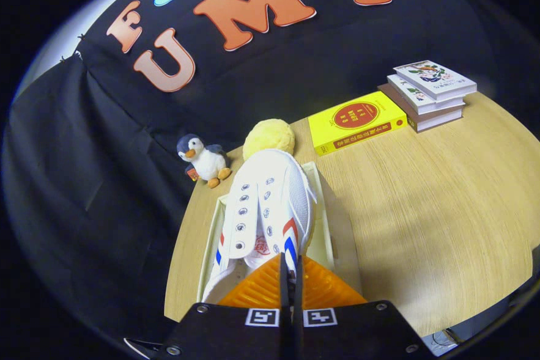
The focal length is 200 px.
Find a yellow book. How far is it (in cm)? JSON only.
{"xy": [356, 123], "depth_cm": 52.0}
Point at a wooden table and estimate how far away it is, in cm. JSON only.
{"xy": [443, 215], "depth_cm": 27.8}
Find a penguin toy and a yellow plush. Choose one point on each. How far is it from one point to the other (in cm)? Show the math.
Penguin toy: at (205, 160), depth ~ 66.2 cm
Yellow plush: at (269, 137), depth ~ 54.8 cm
Offset across the image ~ 25.1 cm
Depth offset = 66.2 - 54.8 = 11.4 cm
Straight-line distance = sqrt(offset across the image**2 + depth offset**2) = sqrt(25.1**2 + 11.4**2) = 27.6 cm
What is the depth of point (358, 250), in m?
0.32
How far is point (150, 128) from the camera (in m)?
0.89
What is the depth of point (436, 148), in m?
0.38
